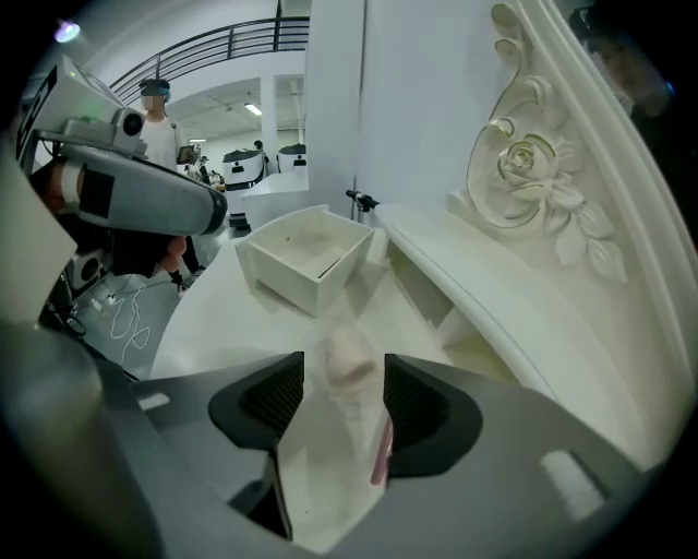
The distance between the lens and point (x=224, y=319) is 0.16 metres.
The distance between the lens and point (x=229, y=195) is 1.82 metres.
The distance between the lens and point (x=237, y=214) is 2.00 metres.
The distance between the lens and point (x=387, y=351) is 0.15 metres.
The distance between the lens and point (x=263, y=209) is 0.80 metres.
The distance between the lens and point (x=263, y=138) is 2.09 metres.
